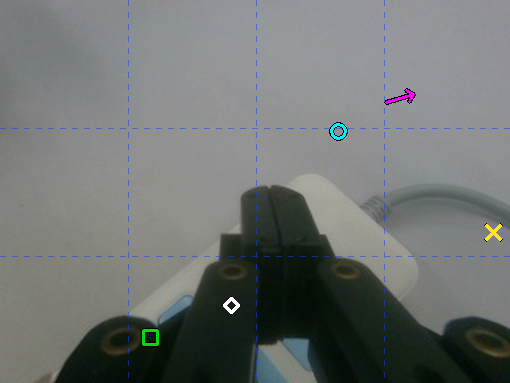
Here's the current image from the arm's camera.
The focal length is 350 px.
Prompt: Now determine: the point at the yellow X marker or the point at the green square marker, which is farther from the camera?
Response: point at the yellow X marker

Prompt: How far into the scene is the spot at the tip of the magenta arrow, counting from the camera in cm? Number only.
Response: 23.7

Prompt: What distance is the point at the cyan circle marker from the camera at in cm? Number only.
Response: 22.4

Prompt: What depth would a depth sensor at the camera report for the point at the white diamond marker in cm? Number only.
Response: 6.2

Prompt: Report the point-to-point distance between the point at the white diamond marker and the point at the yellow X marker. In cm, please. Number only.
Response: 18.7

